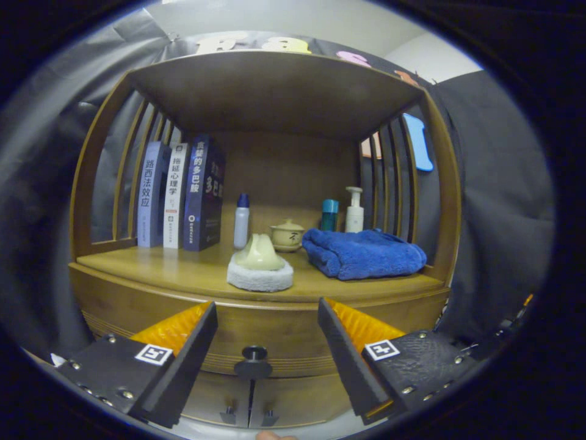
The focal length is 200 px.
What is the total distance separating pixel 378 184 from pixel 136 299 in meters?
0.531

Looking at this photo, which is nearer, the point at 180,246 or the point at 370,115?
the point at 180,246

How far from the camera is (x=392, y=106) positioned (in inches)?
12.99

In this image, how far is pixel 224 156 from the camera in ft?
1.657

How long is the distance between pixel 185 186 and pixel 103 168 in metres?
0.410

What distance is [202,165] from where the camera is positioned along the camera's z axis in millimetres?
361

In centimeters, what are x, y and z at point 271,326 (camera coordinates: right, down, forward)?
(-1.8, 12.1, 17.2)

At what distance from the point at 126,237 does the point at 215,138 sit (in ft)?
1.344

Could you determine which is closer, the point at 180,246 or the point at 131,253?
the point at 131,253

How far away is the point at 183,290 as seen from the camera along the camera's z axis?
6.74 inches

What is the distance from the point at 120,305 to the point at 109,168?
577 millimetres

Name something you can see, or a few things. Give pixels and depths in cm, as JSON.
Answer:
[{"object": "folded blue towel", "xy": [364, 254], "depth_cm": 25.4}, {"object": "small lidded pot", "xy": [288, 236], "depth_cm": 43.3}, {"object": "countertop", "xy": [177, 272], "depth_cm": 21.1}]

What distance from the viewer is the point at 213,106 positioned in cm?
37.4

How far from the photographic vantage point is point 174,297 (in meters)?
0.158

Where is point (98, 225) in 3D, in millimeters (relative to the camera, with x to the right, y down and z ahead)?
(-603, 9, 401)

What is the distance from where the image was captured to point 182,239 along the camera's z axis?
0.366 meters

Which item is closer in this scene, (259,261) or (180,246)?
(259,261)

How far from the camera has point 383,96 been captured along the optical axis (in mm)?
300
